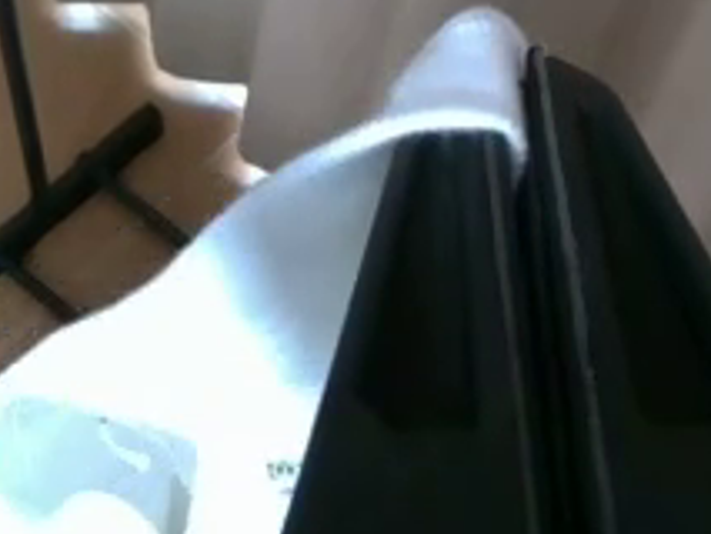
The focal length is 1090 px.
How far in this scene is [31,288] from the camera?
1353 millimetres

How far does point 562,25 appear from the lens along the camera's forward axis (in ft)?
3.121

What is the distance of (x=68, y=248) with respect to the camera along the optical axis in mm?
1395

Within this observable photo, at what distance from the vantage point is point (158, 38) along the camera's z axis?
143.7cm

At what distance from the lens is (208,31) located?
1.376 m

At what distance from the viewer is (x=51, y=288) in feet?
4.472

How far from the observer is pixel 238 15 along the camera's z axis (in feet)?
4.319

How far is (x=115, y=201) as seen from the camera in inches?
56.17

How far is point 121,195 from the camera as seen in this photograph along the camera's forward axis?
141.1cm
